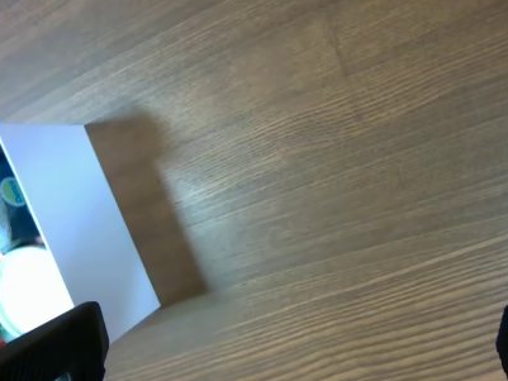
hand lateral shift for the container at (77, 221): left: 20 cm
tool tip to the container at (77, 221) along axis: 22 cm
